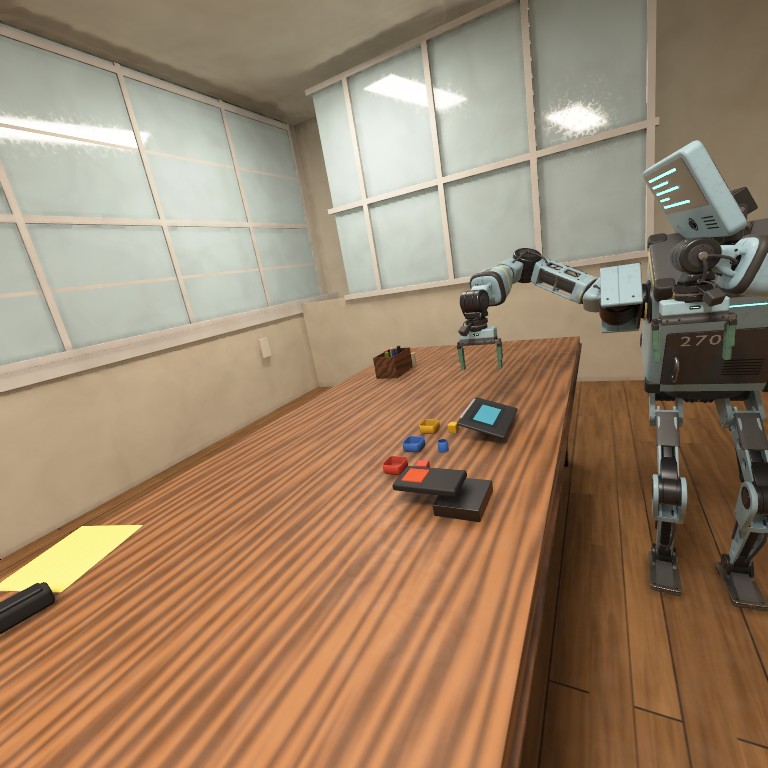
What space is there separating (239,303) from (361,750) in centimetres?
407.0

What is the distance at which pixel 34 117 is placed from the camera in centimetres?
260.6

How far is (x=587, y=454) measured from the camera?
242.3 cm

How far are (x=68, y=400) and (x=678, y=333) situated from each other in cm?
338.1

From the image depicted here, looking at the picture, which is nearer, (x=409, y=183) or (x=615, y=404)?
(x=615, y=404)

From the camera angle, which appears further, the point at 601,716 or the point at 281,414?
the point at 281,414

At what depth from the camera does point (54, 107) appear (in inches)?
106.46

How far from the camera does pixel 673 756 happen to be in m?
0.988

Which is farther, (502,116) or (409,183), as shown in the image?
(409,183)

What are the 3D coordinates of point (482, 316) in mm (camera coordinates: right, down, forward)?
(303, -208, 1234)

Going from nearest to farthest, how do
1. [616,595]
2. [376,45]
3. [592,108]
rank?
[616,595], [592,108], [376,45]

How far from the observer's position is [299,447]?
134.6 centimetres

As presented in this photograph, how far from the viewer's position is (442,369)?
200.7 cm

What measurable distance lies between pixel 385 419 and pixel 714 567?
134.8 centimetres

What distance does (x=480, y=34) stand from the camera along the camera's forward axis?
3.190 m

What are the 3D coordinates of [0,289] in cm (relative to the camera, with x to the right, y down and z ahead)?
(-233.6, -57.6, 244.1)

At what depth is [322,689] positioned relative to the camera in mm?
532

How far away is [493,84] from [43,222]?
3467mm

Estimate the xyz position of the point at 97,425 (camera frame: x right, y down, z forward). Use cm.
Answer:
(-205.3, 29.7, 287.2)

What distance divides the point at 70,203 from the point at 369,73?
2725mm

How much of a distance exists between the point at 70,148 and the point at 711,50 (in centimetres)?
497.0

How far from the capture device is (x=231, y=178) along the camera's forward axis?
13.130 ft

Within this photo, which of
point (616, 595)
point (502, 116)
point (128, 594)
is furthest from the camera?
point (502, 116)
